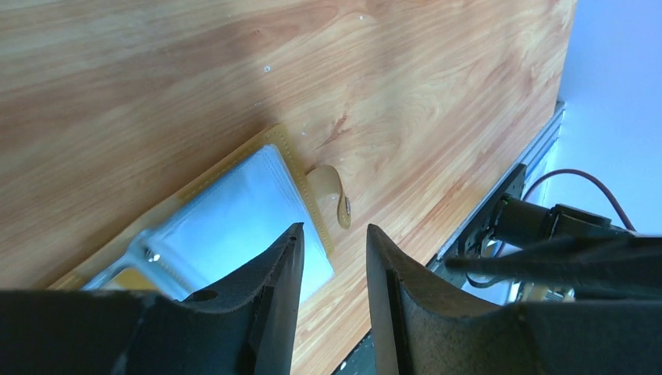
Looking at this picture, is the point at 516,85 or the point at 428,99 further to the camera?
the point at 516,85

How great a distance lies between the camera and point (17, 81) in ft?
0.316

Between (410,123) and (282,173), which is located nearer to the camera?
(282,173)

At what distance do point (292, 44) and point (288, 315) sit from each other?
12.3 centimetres

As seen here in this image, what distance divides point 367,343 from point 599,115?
591 mm

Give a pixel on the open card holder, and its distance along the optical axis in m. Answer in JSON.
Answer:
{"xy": [234, 206], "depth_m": 0.149}

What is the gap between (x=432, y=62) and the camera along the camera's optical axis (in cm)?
25.2

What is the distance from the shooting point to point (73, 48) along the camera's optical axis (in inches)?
4.05

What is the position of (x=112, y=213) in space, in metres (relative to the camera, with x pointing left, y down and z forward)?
(0.084, 0.009, 0.125)

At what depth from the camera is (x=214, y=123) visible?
0.471 ft

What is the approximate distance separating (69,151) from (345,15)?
0.140m

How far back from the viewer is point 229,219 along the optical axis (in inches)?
5.90

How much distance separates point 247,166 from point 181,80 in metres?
0.042

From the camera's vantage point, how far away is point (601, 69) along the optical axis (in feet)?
1.826

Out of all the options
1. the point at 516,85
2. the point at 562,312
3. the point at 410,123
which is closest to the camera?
the point at 562,312

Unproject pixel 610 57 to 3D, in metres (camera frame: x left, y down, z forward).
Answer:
(-0.444, -0.216, 0.540)

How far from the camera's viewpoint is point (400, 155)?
26.0cm

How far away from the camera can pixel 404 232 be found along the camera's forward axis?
305mm
